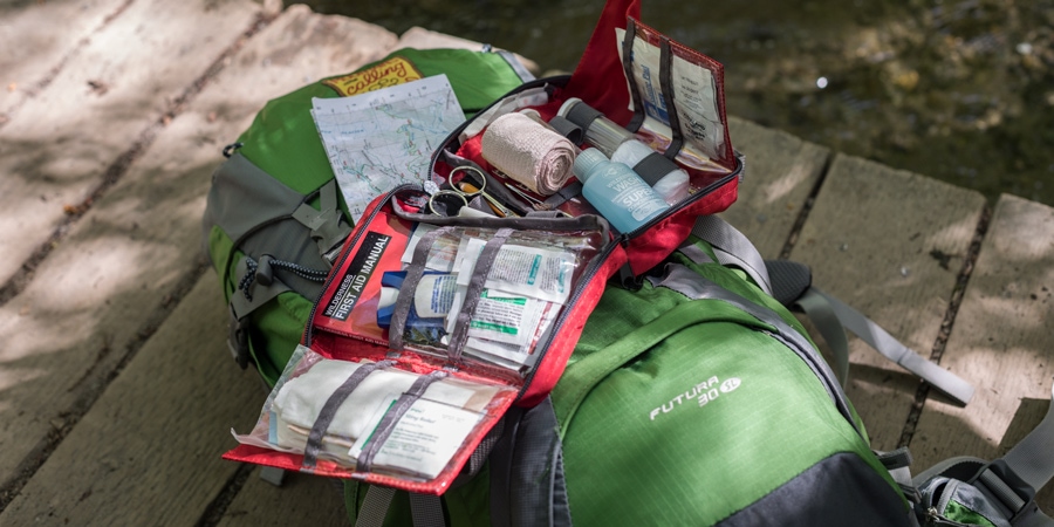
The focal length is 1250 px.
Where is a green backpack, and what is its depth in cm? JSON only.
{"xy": [306, 202], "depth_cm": 127.9}
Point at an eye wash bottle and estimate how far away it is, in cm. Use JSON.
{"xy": [616, 191], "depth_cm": 116.6}
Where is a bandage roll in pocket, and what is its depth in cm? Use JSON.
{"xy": [528, 152], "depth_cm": 119.7}
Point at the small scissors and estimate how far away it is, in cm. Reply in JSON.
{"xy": [470, 191], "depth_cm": 122.9}
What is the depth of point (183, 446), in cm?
132.7
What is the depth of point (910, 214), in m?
1.446
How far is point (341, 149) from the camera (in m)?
1.318
